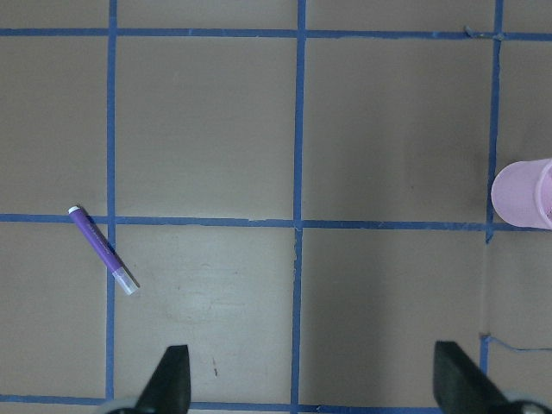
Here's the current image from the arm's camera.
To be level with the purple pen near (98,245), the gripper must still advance 35.2 centimetres.
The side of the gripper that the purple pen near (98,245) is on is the left.
